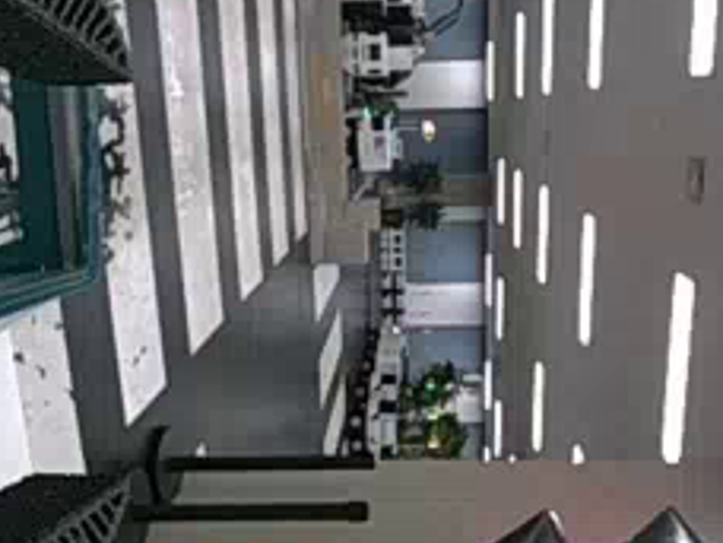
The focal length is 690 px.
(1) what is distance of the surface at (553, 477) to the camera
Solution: About 2.96 m from the camera.
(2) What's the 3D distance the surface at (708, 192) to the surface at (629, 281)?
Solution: Looks like 1.49 m.
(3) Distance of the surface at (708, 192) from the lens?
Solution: About 3.70 m from the camera.
